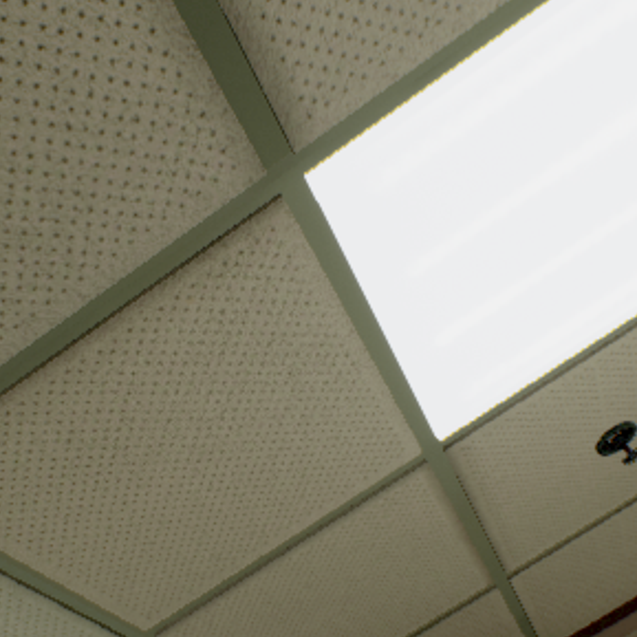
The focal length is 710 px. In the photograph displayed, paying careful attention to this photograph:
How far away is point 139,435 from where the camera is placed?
148cm

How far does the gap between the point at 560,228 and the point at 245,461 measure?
34.9 inches

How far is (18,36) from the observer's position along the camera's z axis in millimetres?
979

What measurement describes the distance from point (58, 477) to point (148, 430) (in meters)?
0.22

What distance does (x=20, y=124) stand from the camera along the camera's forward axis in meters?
1.04

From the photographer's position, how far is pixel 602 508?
2.64 metres

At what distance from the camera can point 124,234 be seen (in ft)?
3.96

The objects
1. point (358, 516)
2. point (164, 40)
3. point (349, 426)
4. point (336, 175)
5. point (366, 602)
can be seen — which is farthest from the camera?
point (366, 602)

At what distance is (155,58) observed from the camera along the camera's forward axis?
3.55ft

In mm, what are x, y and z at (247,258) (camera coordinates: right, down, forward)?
(-141, -104, 1350)

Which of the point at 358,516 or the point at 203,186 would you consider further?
the point at 358,516

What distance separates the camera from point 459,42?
132 cm

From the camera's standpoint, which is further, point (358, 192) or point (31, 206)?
point (358, 192)

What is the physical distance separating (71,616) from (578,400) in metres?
1.55

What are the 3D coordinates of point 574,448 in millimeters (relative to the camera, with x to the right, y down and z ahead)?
(786, 425, 2296)

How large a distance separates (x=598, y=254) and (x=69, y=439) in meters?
1.29

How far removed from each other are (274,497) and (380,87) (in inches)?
40.2

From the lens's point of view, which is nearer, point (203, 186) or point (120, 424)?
point (203, 186)

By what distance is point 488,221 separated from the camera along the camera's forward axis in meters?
1.57

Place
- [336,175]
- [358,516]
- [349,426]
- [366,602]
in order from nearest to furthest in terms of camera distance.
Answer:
[336,175] < [349,426] < [358,516] < [366,602]

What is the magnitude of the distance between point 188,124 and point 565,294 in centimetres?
107

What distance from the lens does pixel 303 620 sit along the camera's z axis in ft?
7.34

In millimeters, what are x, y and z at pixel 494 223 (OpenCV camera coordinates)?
(358, -186, 1584)
